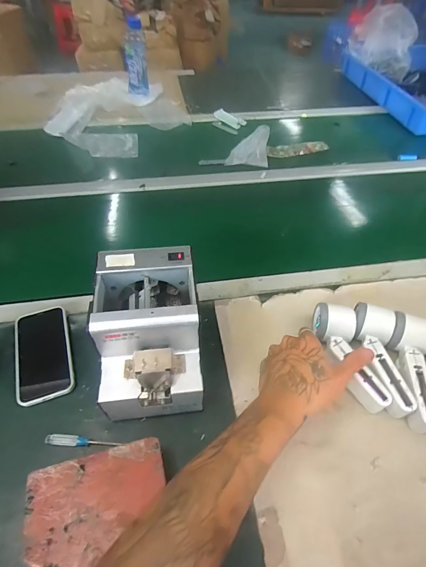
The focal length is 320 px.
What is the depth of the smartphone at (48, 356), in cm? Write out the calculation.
Edges: (36, 312), (46, 401)
Actual size across the view ~ 13.2 cm
Size in the image = sqrt((46 - 36)**2 + (401 - 312)**2) = 90 px
Distance = focal length * actual size / size in the image = 320 * 13.2 / 90 = 46.9 cm
